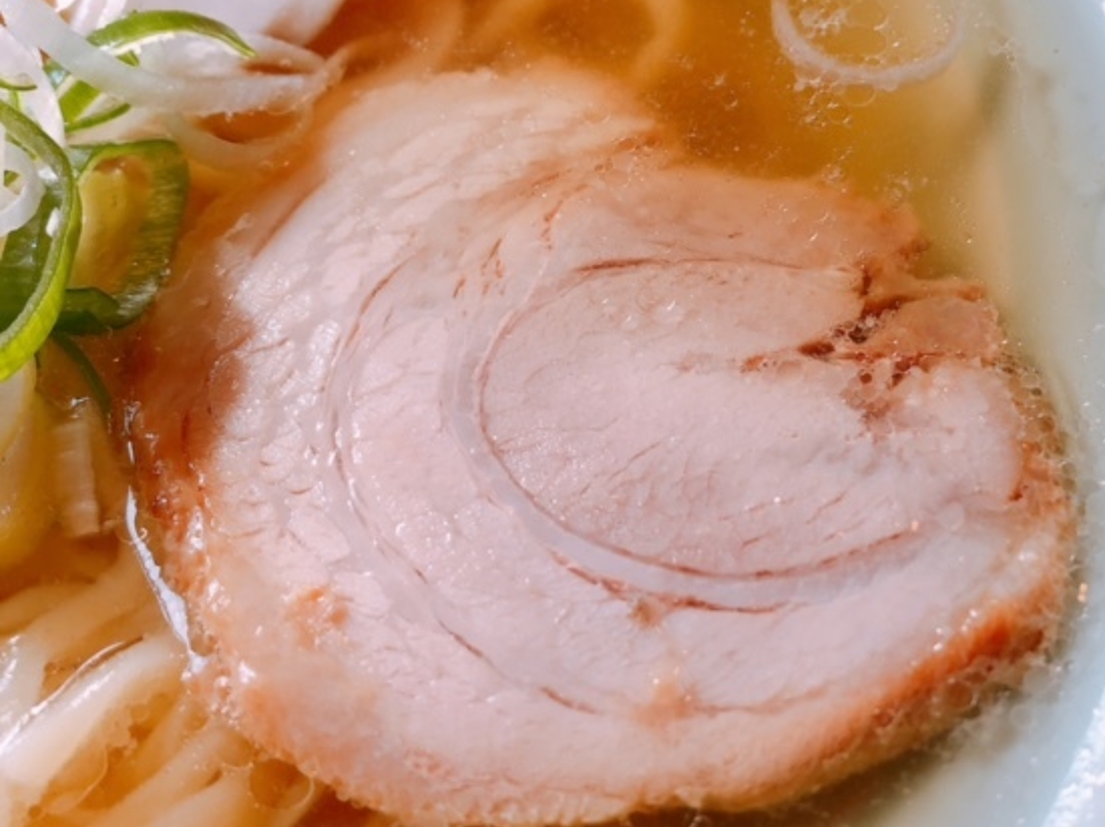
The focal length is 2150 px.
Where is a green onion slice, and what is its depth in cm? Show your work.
Pixel: (127, 51)
Opposite edges: (59, 103), (213, 19)
Size in pixels = sqrt((213 - 59)^2 + (103 - 19)^2) = 175 px
True size: about 1.6 cm
Distance = focal length * true size / size in pixels = 2150 * 1.6 / 175 = 19.7 cm
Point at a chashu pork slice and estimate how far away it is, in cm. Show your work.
Pixel: (583, 470)
Opposite edges: (141, 382), (1065, 559)
Size in pixels = sqrt((1065 - 141)^2 + (559 - 382)^2) = 941 px
True size: about 7.9 cm
Distance = focal length * true size / size in pixels = 2150 * 7.9 / 941 = 18.0 cm
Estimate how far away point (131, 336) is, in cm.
19.6
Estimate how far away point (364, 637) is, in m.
0.177
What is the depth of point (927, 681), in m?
0.167
